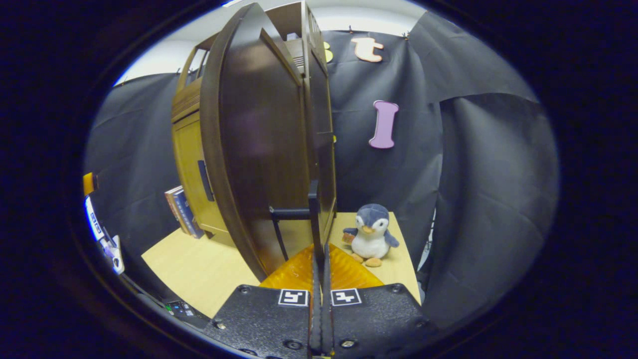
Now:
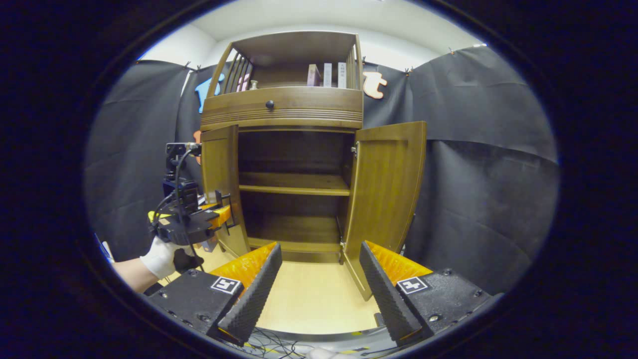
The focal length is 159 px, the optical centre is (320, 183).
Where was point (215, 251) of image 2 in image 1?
[203, 237]
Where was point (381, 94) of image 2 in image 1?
[378, 58]
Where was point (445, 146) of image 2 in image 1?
[470, 104]
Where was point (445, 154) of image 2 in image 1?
[471, 114]
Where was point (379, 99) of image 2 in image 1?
[378, 63]
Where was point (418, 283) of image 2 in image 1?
on the gripper
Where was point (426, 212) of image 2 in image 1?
[456, 196]
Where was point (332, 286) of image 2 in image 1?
hidden
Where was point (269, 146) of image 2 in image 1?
hidden
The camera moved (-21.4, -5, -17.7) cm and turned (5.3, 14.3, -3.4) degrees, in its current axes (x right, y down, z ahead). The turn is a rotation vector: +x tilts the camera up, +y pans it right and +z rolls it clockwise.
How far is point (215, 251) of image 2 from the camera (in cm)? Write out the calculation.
Match in image 1: (203, 237)
Lens distortion: too large to triangulate
Estimated depth: about 56.1 cm
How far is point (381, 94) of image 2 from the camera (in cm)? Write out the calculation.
Match in image 1: (378, 58)
Lens distortion: too large to triangulate
Estimated depth: about 95.0 cm
